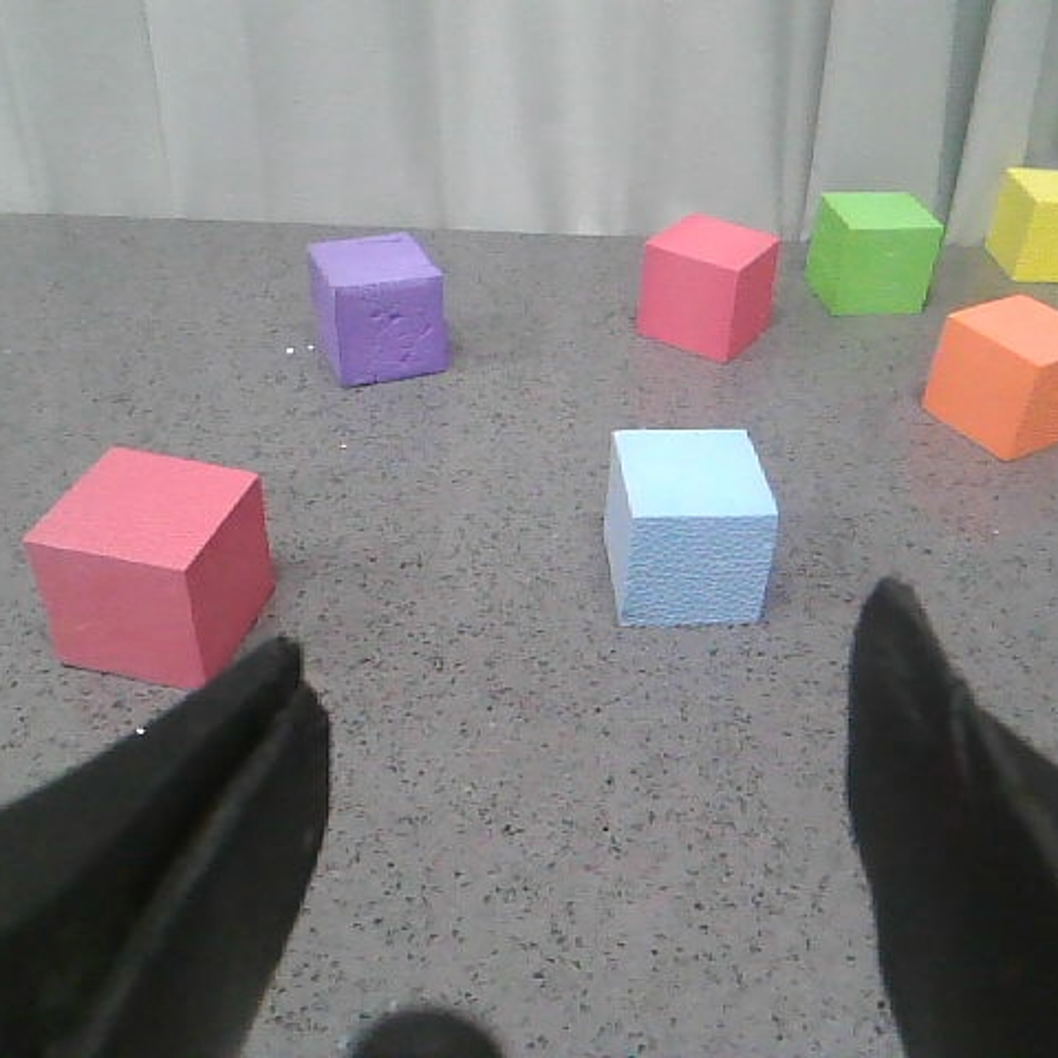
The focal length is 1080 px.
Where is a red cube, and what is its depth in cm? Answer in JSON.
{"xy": [153, 563], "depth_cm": 36.8}
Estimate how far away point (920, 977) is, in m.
0.093
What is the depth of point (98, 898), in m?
0.071
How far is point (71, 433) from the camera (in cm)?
52.9
